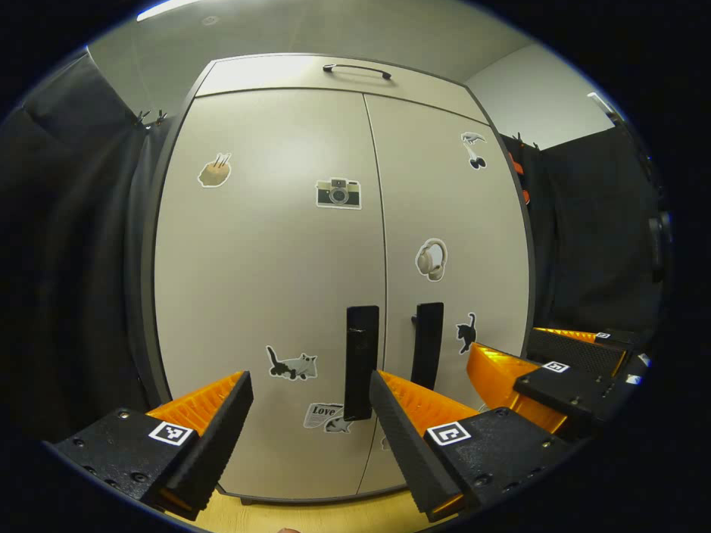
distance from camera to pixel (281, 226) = 9.2 inches.
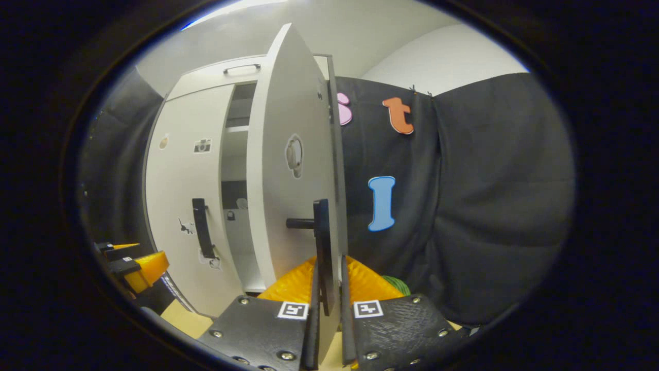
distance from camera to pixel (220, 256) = 9.4 inches.
